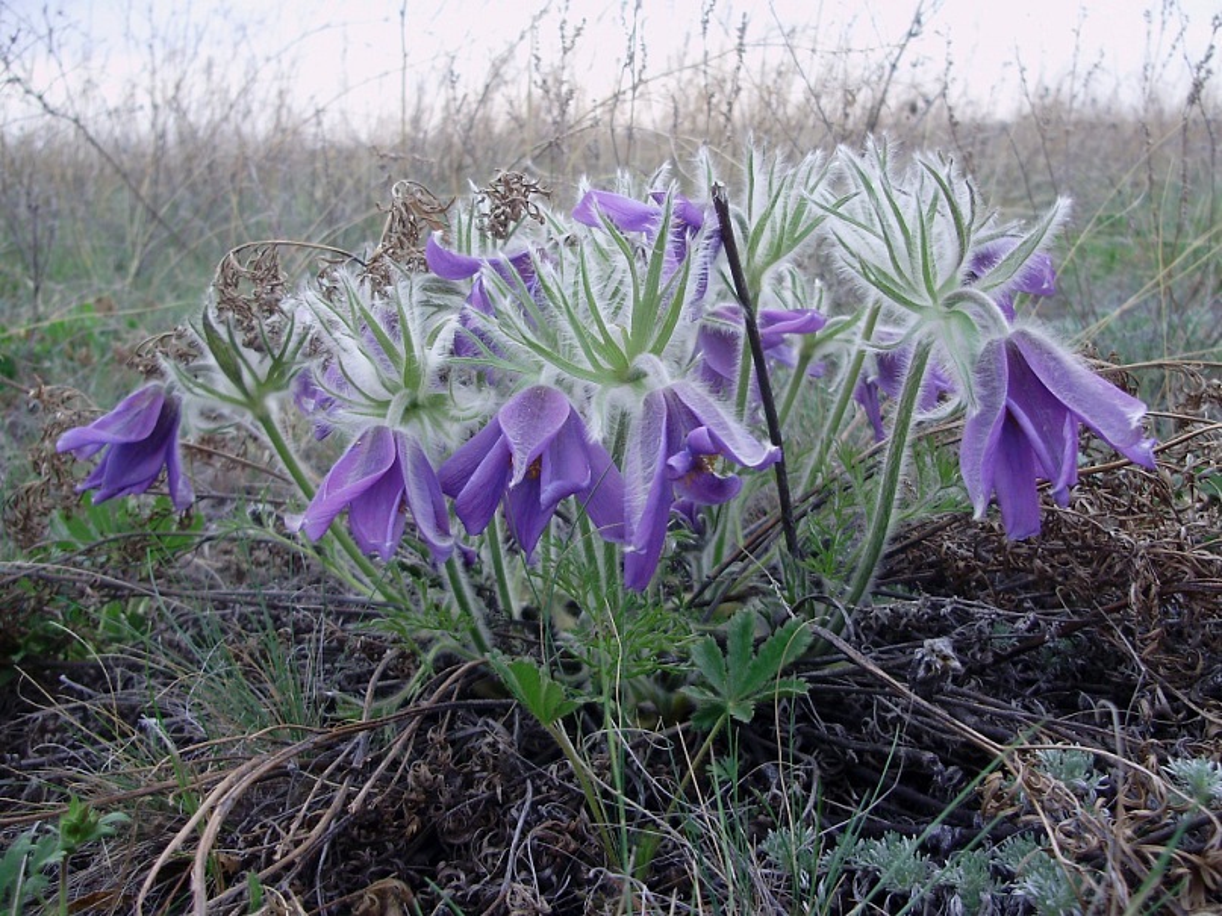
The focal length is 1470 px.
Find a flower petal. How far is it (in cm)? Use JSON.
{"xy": [647, 492], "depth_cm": 33.4}
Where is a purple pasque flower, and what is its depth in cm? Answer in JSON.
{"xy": [680, 468], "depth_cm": 32.5}
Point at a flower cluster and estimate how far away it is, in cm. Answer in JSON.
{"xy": [642, 365], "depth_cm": 34.6}
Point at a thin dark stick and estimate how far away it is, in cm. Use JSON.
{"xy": [759, 364], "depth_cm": 37.0}
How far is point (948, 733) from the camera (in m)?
0.38
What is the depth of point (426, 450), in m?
0.37
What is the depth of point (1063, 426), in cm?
33.0
